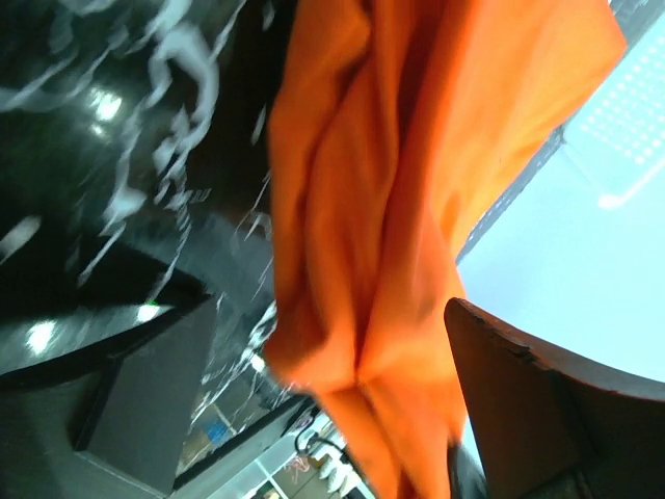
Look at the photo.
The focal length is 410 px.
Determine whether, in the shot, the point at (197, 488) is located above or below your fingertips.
Below.
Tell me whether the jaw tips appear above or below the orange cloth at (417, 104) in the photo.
Below.
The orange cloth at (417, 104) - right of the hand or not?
Yes.
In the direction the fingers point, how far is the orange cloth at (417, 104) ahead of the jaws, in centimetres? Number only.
1.4
